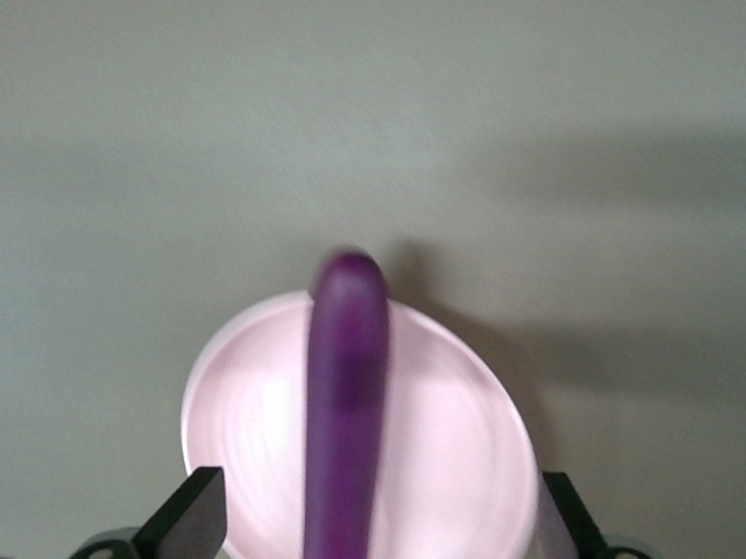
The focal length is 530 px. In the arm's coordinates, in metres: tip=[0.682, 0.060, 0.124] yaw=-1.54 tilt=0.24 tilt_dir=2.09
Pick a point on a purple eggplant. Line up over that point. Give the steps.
Purple eggplant: pixel (346, 378)
Going straight down, the gripper lands at: (444, 376)
Error right in the image ~ -0.035 m
Error up in the image ~ 0.015 m
Image right, in the arm's axes = (cos(yaw), sin(yaw)) = (cos(-1.54), sin(-1.54)) = (0.031, -1.000)
Image up, in the arm's axes = (-sin(yaw), cos(yaw)) = (1.000, 0.031)
Move = error right * image right + error up * image up = -0.035 * (0.031, -1.000) + 0.015 * (1.000, 0.031) = (0.014, 0.035) m
Target = tip + move = (0.682, 0.060) + (0.014, 0.035) = (0.696, 0.095) m
Length of the move = sqrt(0.014**2 + 0.035**2) = 0.038 m
Lined up to begin with (within 0.02 m)? 0.038 >= 0.02, so no
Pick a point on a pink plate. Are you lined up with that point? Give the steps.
Pink plate: pixel (456, 495)
Going straight down, the gripper lands at: (444, 376)
Error right in the image ~ 0.005 m
Error up in the image ~ -0.070 m
Image right, in the arm's axes = (cos(yaw), sin(yaw)) = (cos(-1.54), sin(-1.54)) = (0.031, -1.000)
Image up, in the arm's axes = (-sin(yaw), cos(yaw)) = (1.000, 0.031)
Move = error right * image right + error up * image up = 0.005 * (0.031, -1.000) + (-0.070) * (1.000, 0.031) = (-0.070, -0.007) m
Target = tip + move = (0.682, 0.060) + (-0.070, -0.007) = (0.612, 0.053) m
Length of the move = sqrt((-0.070)**2 + (-0.007)**2) = 0.070 m
Lined up (within 0.02 m)? 0.070 >= 0.02, so no
